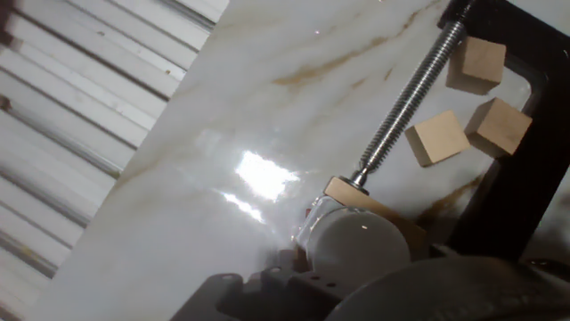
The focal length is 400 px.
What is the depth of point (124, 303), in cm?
30.2
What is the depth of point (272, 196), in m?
0.310
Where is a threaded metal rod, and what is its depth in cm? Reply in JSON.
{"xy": [451, 35], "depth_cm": 30.1}
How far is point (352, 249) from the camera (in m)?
0.194
